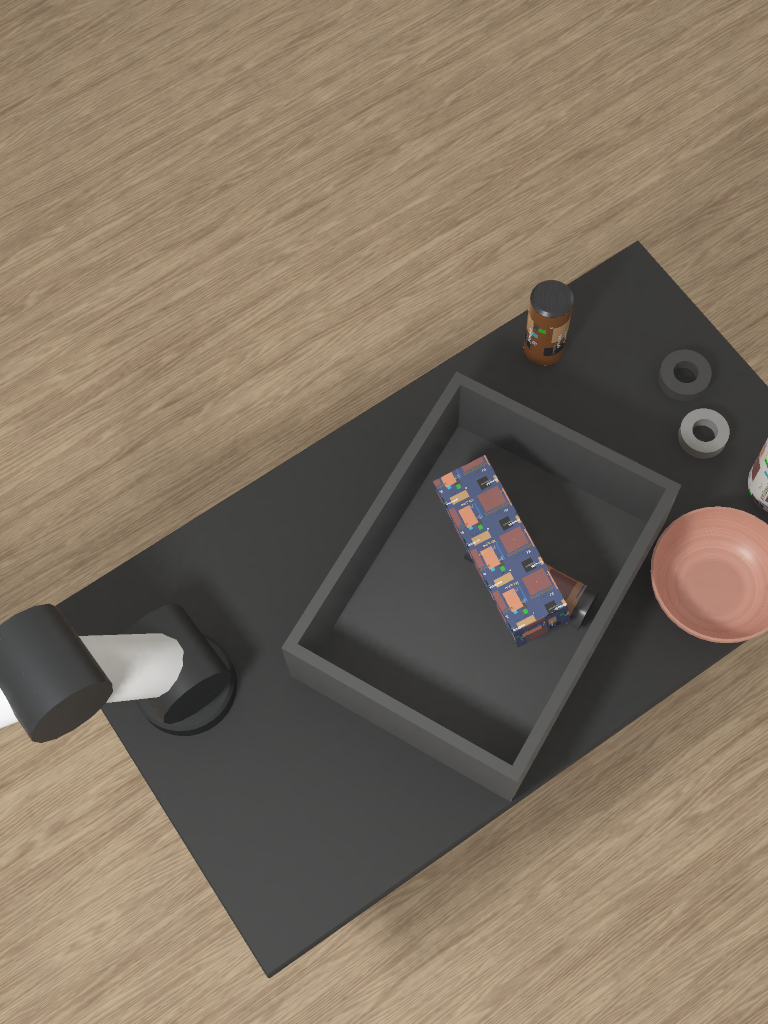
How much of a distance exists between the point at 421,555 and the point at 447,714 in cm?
20.2

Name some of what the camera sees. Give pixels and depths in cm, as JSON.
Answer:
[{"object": "bowl", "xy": [714, 574], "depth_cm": 172.1}]

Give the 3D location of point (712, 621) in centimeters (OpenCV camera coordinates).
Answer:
(39.6, 13.2, 169.7)

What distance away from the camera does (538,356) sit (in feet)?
5.945

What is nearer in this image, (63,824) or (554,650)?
(554,650)

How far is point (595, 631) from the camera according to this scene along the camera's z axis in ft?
5.177

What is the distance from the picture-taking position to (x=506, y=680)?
1.680 m

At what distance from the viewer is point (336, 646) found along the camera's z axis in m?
1.701

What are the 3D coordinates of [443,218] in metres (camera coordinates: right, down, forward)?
(0.115, -0.567, 2.723)

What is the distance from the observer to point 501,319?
2.638m

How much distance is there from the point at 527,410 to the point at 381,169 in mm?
1232

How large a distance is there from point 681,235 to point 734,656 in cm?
83.3

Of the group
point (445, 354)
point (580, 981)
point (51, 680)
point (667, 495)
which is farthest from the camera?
point (445, 354)

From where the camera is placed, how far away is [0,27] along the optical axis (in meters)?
2.925

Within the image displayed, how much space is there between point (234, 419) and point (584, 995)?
115.7 cm

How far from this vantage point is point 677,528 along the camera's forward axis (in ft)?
5.601

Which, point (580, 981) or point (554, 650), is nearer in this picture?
point (554, 650)

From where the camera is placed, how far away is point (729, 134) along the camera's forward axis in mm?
2776
